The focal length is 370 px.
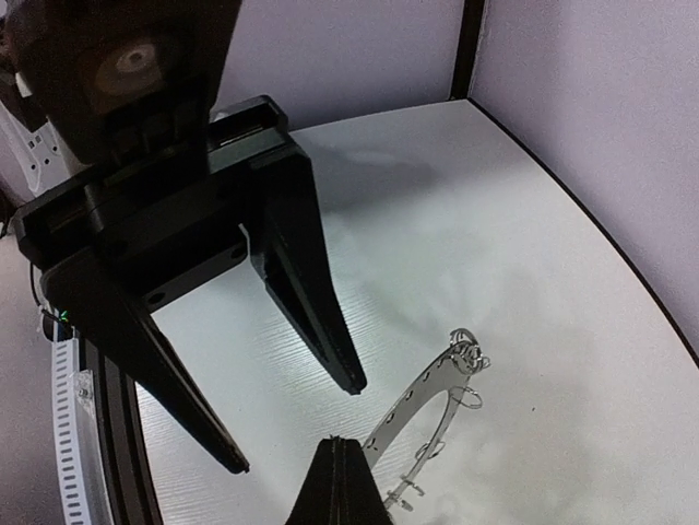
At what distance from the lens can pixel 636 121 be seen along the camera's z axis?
0.40 meters

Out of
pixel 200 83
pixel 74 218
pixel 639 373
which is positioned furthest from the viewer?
pixel 639 373

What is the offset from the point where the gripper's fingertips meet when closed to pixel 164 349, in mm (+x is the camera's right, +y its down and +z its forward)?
(-52, -27, 6)

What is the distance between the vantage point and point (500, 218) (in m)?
0.53

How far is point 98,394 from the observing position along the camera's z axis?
368mm

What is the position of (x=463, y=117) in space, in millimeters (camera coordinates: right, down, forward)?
(252, -295, 695)

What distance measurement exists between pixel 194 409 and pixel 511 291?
0.44 metres

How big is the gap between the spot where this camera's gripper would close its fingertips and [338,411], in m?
0.29

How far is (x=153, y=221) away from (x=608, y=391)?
487 millimetres

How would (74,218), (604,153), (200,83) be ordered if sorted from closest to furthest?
(200,83) < (74,218) < (604,153)

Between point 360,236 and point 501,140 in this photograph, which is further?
point 501,140

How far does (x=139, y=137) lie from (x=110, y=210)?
31 mm

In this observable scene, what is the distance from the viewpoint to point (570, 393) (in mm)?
358

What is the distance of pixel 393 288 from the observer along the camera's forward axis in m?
0.46

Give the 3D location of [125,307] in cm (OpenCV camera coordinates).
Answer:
(-5.9, 1.2, 9.0)

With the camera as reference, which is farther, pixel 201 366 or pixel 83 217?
pixel 201 366

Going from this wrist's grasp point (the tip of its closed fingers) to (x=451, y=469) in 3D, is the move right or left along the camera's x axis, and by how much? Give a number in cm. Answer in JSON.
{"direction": "right", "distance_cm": 11.0}

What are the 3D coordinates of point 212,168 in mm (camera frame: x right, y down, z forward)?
(-38, -28, 104)

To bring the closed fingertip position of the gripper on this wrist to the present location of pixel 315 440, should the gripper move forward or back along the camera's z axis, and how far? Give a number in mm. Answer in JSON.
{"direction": "forward", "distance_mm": 253}

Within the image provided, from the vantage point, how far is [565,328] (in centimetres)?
41.0

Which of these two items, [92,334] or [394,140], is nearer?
[92,334]

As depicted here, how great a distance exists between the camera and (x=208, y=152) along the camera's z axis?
110mm

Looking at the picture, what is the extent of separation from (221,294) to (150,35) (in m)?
0.43

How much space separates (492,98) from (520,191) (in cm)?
27.4

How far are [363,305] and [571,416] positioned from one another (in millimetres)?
281

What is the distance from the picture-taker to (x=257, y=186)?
0.11 metres

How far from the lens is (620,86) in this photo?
1.324 ft
